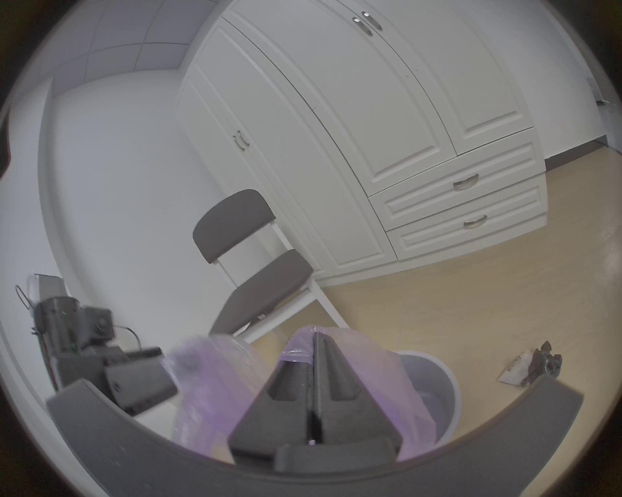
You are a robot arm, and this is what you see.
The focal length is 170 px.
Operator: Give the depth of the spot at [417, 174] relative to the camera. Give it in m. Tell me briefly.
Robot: Maybe 0.547 m.
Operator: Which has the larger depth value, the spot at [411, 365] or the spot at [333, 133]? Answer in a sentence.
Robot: The more distant is the spot at [333, 133].
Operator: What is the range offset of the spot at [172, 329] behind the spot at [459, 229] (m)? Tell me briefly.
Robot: 0.178 m farther.
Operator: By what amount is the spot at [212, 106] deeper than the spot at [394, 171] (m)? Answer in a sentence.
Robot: Depth difference is 0.119 m.
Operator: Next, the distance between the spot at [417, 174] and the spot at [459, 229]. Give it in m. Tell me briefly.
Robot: Around 0.309 m.
